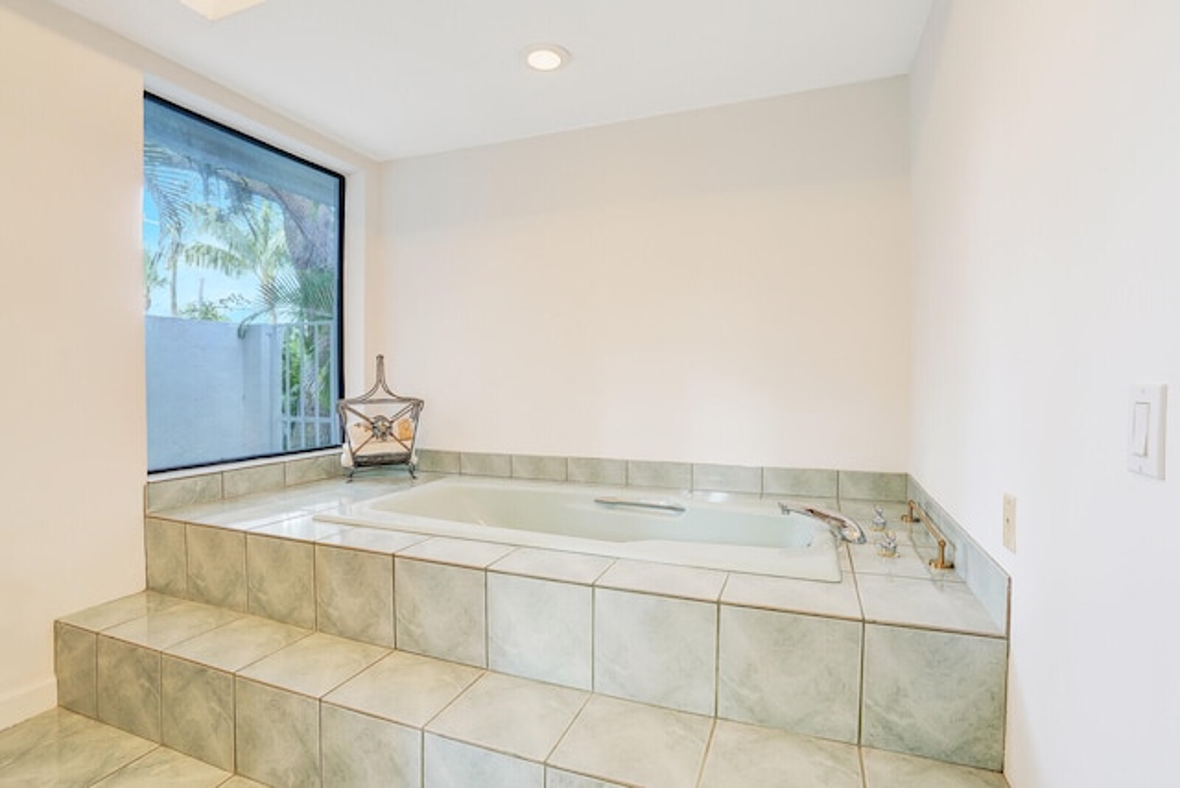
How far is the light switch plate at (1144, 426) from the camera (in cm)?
65.3
